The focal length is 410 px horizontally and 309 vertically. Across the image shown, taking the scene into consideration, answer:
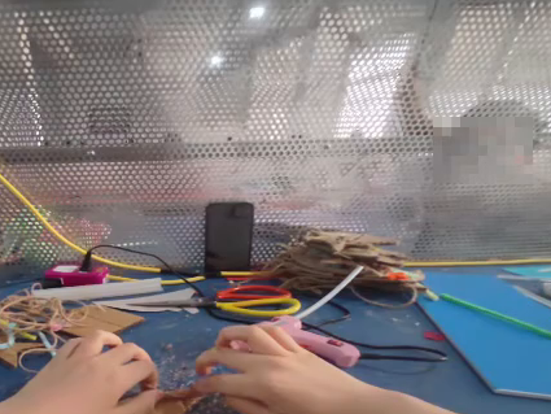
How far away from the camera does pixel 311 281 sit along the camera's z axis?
2.150 feet

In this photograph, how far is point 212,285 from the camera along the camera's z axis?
64.9 centimetres

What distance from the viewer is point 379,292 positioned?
2.191 feet

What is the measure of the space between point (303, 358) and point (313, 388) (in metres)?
0.040

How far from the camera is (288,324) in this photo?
47.3 centimetres

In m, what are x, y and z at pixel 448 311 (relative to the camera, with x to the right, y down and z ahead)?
(0.223, 0.185, 0.615)

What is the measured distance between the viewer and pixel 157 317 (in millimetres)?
503

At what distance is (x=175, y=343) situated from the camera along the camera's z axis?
1.414 feet

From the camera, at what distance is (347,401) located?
0.924 feet

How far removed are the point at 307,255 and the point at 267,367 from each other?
39.5cm

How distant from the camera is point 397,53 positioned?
5196 millimetres

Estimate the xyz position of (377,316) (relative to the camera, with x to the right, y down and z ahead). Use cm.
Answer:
(13.5, 18.9, 58.2)

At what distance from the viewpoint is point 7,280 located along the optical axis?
59.0 cm

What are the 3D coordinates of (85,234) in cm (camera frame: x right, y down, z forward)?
(-40.9, 5.7, 87.4)
